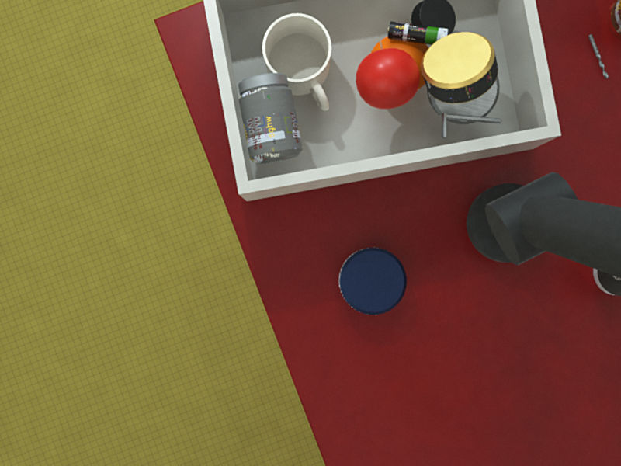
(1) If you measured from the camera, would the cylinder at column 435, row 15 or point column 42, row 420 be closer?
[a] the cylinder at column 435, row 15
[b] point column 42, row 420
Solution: [a] the cylinder at column 435, row 15
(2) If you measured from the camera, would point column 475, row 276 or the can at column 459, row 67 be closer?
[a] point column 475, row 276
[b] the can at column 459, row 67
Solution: [b] the can at column 459, row 67
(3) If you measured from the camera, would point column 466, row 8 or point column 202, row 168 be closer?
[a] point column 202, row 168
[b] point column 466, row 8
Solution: [b] point column 466, row 8
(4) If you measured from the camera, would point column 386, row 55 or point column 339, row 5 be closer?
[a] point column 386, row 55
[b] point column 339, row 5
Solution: [a] point column 386, row 55
